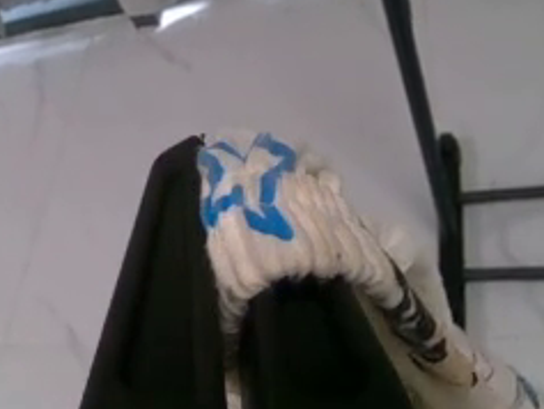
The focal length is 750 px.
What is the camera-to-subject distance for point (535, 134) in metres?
1.328

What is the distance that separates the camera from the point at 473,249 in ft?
4.057

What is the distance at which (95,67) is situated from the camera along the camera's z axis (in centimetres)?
174.3

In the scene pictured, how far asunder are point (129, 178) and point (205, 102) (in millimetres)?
234

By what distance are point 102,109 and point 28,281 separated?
0.444 metres

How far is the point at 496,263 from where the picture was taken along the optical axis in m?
1.214

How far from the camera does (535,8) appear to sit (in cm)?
148.1

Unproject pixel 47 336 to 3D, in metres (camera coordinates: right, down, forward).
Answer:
(-0.418, 0.248, 1.344)

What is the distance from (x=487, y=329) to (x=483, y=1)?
69.7 cm

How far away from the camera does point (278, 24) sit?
1654 mm

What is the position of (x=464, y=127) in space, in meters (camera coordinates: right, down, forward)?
(0.332, -0.135, 1.371)

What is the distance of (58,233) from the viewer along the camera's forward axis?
1482mm

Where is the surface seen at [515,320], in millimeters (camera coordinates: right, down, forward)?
(348, 169, 1157)

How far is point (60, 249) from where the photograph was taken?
4.778ft

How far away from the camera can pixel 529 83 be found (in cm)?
138.8
